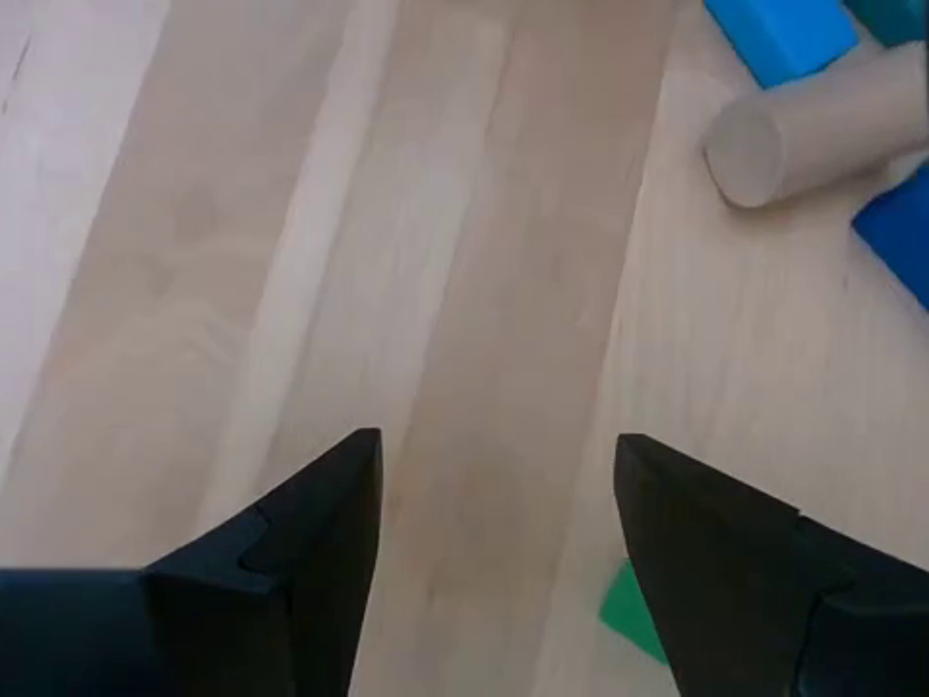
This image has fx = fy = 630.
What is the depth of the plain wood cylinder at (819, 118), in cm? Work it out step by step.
True size ≈ 2.7 cm
Edges: (807, 80), (839, 178)
Size in the image = √((839 - 807)² + (178 - 80)²) = 103 px
Distance = focal length × true size / size in the image = 630 × 2.7 / 103 = 16.5 cm
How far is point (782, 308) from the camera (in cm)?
18.2
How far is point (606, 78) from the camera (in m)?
0.185
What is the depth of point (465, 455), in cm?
16.6
